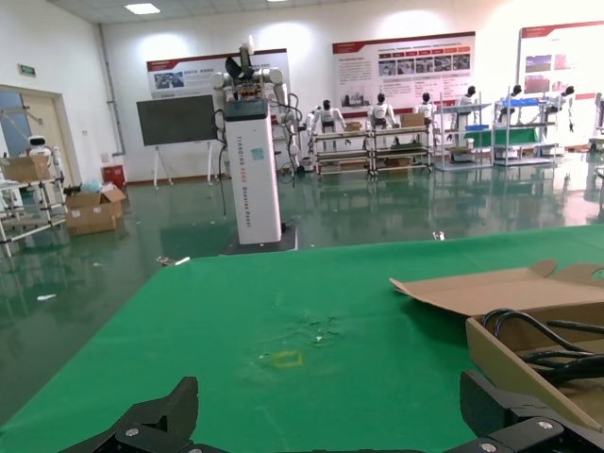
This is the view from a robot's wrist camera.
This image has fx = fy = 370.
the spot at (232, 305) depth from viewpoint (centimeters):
68.7
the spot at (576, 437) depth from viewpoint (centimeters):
11.5
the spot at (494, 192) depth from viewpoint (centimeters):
430.4
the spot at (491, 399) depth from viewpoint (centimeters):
14.2
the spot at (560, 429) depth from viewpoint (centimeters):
11.6
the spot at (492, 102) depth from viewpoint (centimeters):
629.1
